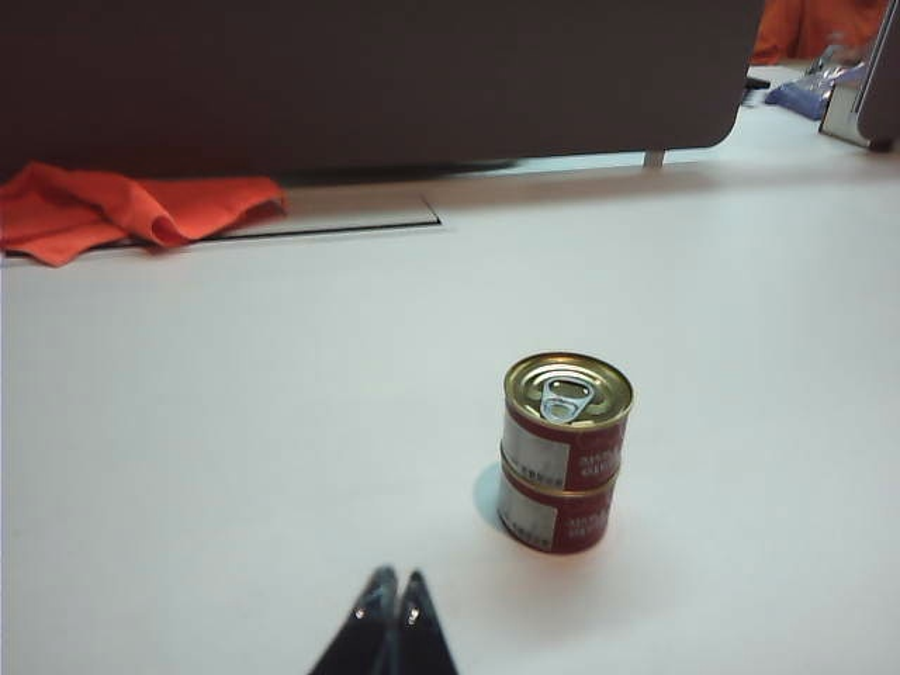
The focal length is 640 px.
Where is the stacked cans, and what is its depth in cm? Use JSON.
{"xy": [566, 453], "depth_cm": 25.2}
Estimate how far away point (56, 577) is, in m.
0.27
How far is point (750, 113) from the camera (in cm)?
111.5
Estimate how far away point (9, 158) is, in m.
0.61
